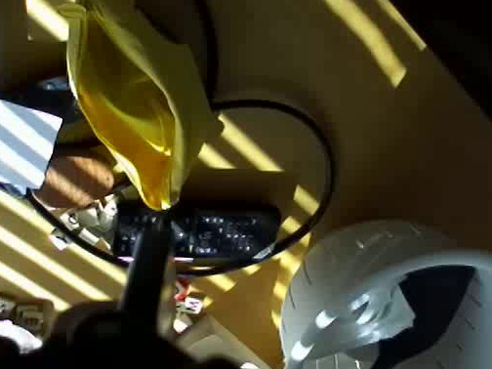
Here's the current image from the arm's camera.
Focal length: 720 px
If the two vertical halves of the frame changed places, would the yellow pouch be found to the right of the centre line?
yes
Wiping the photo from its left edge toward its right edge, which gets reached sooner, the black remote or the yellow pouch?
the yellow pouch
If fog creeps into the image from the top edge, which of the black remote or the yellow pouch is swallowed first?
the yellow pouch
Were the photo printed and hung upside down on a wall, which of the yellow pouch or the black remote would be seen nearer the floor?
the yellow pouch
